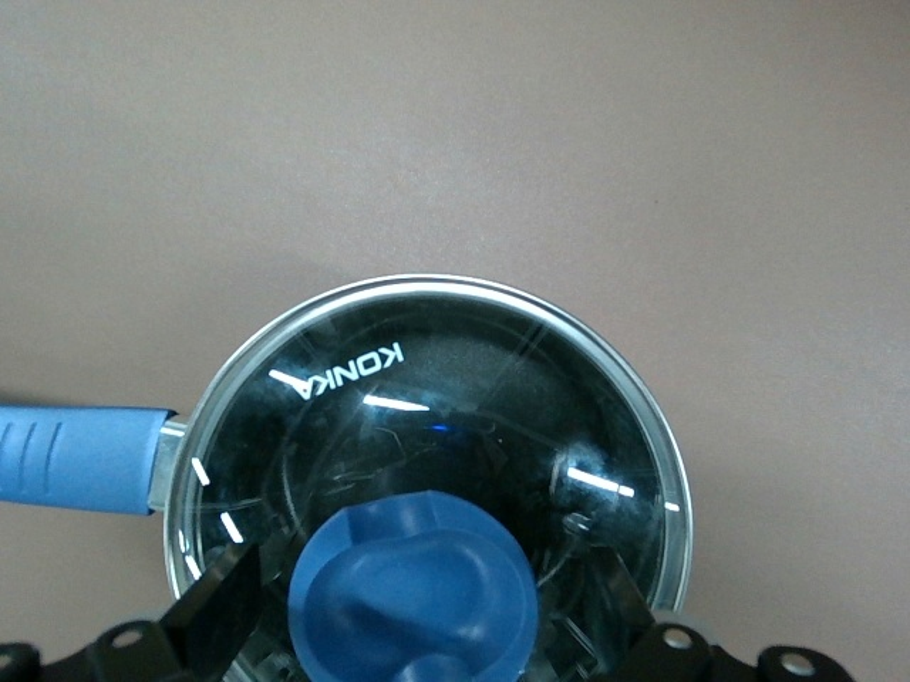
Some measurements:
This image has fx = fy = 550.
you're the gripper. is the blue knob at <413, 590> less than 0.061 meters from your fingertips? yes
